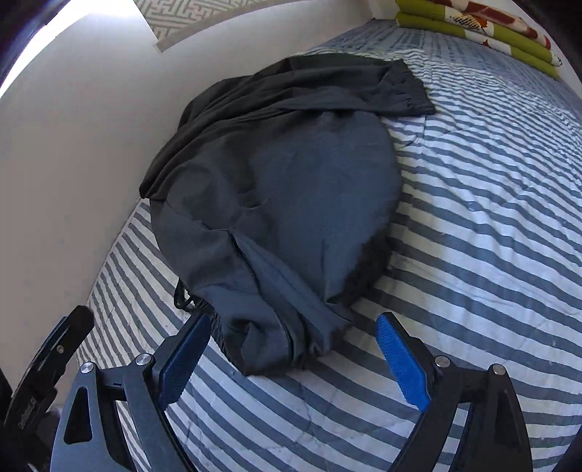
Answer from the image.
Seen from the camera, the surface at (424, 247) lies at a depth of 5.9 in.
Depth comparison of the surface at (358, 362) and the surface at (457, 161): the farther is the surface at (457, 161).
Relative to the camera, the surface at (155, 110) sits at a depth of 11.9 in.
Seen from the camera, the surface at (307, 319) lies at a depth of 4.9 in.
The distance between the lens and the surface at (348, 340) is 5.5 in.
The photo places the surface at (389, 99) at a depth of 9.1 in.
